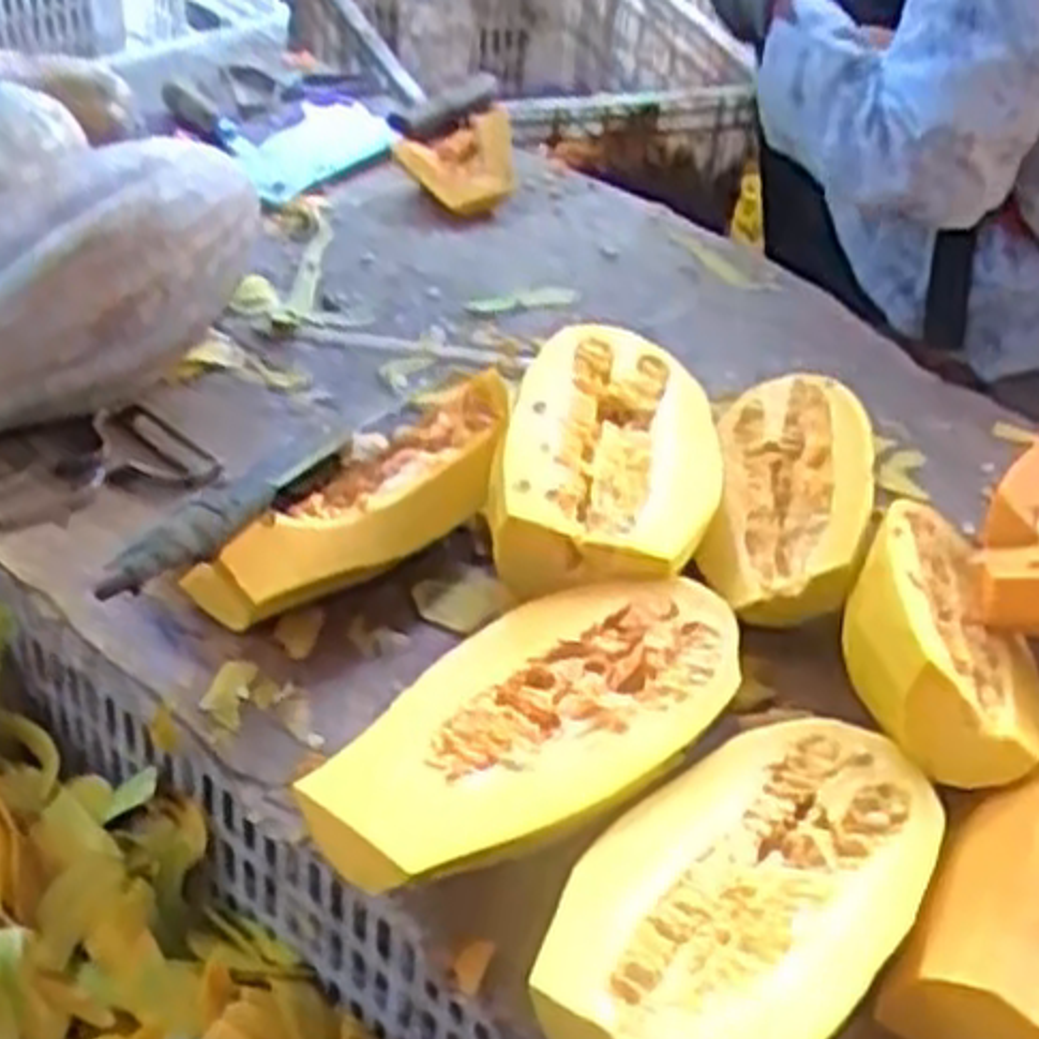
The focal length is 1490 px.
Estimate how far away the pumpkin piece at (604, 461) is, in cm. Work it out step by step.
Opposite edges: (604, 324), (604, 580)
Actual span ~ 14.1 cm
Apparent span = 580 - 324 = 256 px
Depth = focal length * actual span / apparent span = 1490 * 14.1 / 256 = 82.1 cm
